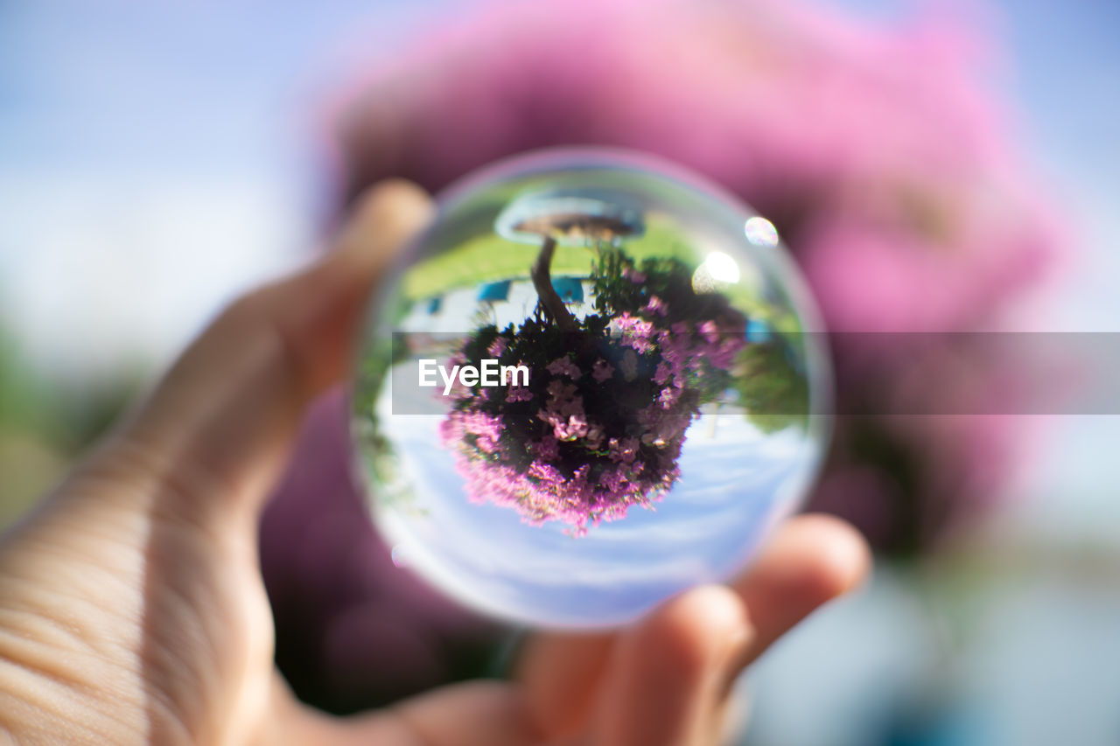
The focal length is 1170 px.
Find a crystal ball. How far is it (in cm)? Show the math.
Location: (586, 390)
Edge pixels: (415, 568), (754, 215)
Size in pixels = sqrt((754 - 415)^2 + (568 - 215)^2) = 489 px
Physical size: about 8.0 cm
Depth = focal length * physical size / size in pixels = 1170 * 8.0 / 489 = 19.1 cm
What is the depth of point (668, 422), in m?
0.18
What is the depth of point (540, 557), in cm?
19.2
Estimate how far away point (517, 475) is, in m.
0.18
